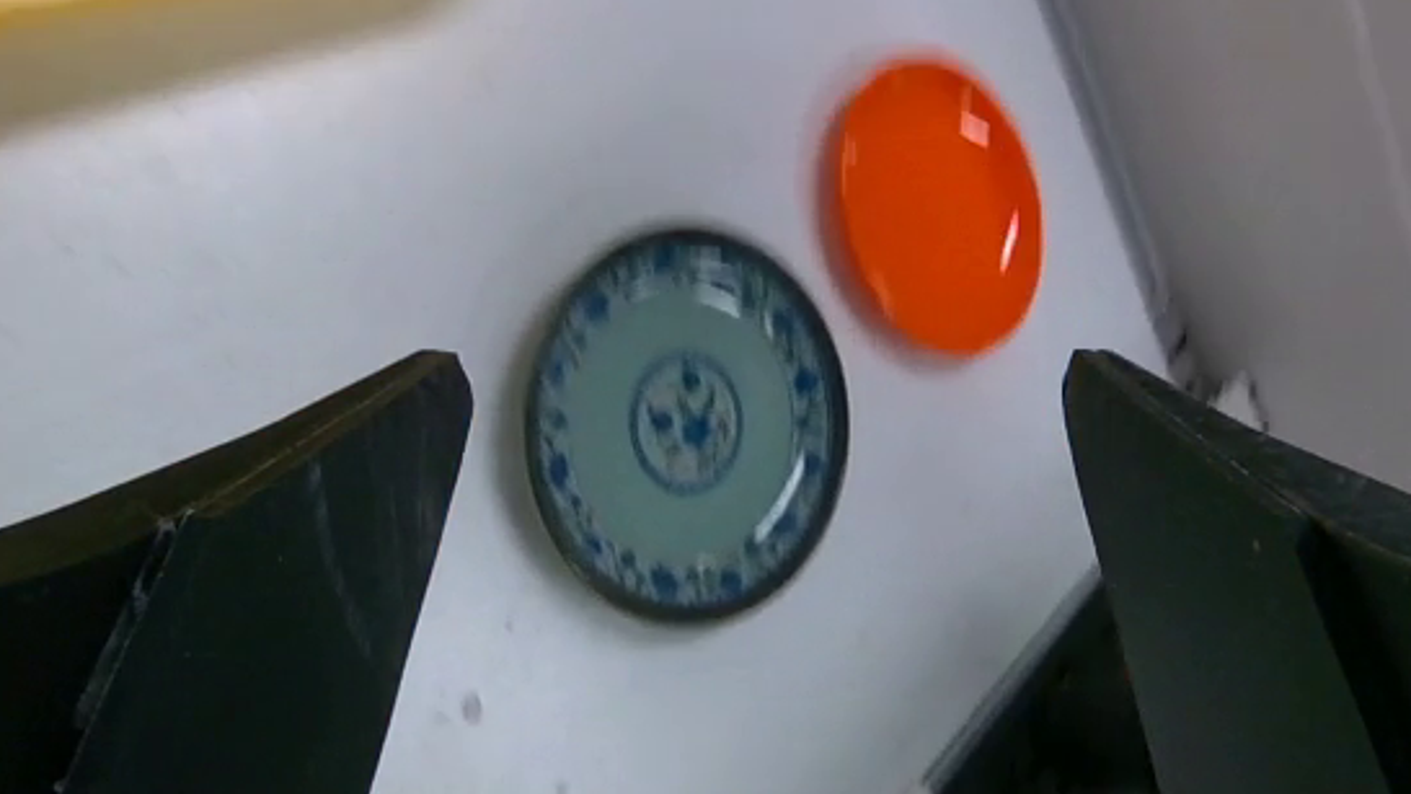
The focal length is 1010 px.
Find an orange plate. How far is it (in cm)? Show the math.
Location: (939, 195)
Edges: (910, 60), (969, 352)
Size in the image = √((969 - 910)² + (352 - 60)²) = 298 px
Actual size ≈ 14.7 cm
Distance = focal length · actual size / size in the image = 1010 · 14.7 / 298 = 49.8 cm
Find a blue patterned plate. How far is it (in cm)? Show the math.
Location: (686, 389)
Edges: (687, 231), (687, 619)
Size in the image = 619 - 231 = 388 px
Actual size ≈ 14.5 cm
Distance = focal length · actual size / size in the image = 1010 · 14.5 / 388 = 37.7 cm
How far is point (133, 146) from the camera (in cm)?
28.4
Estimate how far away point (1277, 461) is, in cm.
9.7
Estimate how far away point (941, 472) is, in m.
0.491
